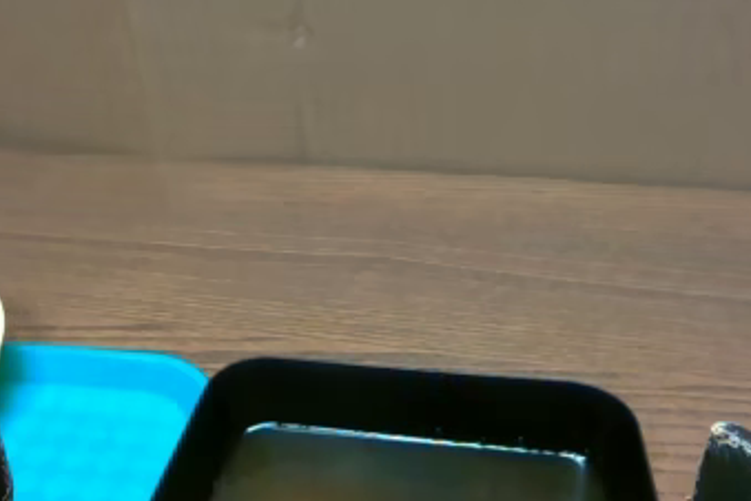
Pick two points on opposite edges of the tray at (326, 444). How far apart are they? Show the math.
Real size: about 19.2 cm
Edge pixels: (162, 478), (650, 478)
Size in pixels = 650 - 162 = 488 px
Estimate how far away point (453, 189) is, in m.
0.585
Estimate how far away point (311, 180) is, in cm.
61.2
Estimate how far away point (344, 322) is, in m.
0.428
